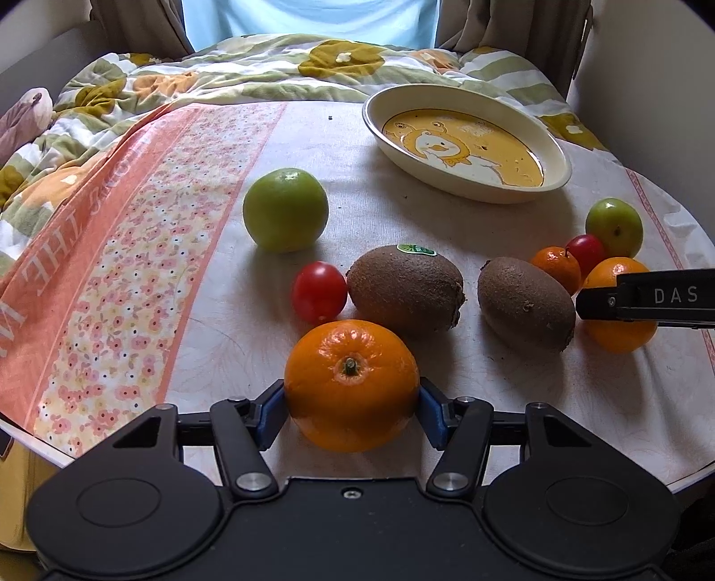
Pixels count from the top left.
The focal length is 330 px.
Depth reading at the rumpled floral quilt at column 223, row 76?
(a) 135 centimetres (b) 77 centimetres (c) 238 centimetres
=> b
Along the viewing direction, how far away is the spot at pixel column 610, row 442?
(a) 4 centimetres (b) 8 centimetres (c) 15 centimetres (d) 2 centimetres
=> c
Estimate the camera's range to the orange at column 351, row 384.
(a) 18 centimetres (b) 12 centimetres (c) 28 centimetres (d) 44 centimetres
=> b
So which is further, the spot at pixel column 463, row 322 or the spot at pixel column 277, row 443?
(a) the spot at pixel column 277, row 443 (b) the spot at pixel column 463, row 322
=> b
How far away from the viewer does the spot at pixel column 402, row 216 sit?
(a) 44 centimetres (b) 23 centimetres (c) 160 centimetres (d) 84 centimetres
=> b
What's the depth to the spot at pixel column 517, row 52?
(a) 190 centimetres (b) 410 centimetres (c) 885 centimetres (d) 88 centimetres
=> d
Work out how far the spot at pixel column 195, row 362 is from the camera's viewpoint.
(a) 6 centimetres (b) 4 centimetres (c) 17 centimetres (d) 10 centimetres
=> c
